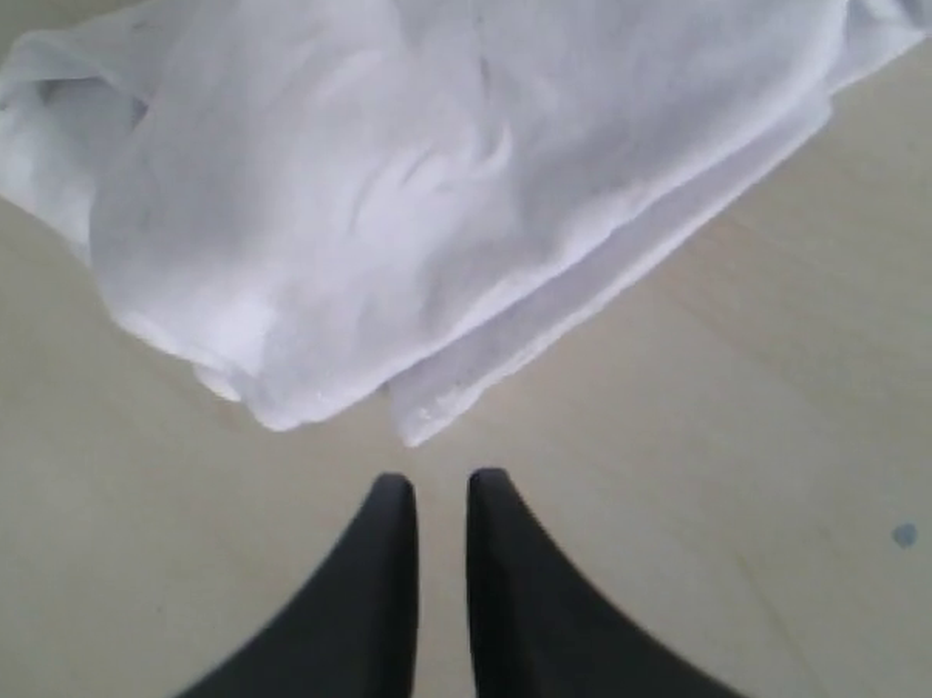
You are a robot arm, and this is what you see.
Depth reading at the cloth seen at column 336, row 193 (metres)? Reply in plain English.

I'd estimate 0.193 meters.

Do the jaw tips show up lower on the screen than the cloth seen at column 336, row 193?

Yes.

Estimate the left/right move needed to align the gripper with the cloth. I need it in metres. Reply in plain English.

My estimate is 0.026 meters left.

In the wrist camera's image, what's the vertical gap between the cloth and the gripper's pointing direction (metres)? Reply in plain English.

That's 0.038 meters up, gripper frame.

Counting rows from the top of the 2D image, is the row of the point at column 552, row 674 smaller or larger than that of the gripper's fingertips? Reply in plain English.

The row number is larger for the point at column 552, row 674.

